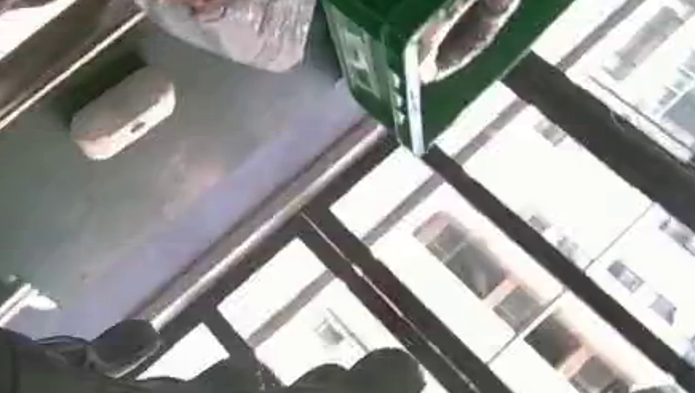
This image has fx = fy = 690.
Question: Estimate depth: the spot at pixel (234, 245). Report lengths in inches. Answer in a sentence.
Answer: The distance between the lens and the spot at pixel (234, 245) is 120.4 in.

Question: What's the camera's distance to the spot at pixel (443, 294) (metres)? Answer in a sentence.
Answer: From where the picture was taken, the spot at pixel (443, 294) is about 3.072 m away.

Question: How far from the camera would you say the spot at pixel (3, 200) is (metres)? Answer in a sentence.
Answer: In this image, the depth of the spot at pixel (3, 200) is roughly 0.504 m.

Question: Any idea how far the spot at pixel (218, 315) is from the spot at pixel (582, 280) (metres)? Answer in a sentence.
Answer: Measured in 3D, the distance from the spot at pixel (218, 315) to the spot at pixel (582, 280) is 1.557 m.

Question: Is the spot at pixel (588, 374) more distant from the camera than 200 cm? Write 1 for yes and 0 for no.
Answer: 1

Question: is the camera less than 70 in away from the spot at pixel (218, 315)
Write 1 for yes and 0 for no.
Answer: 0

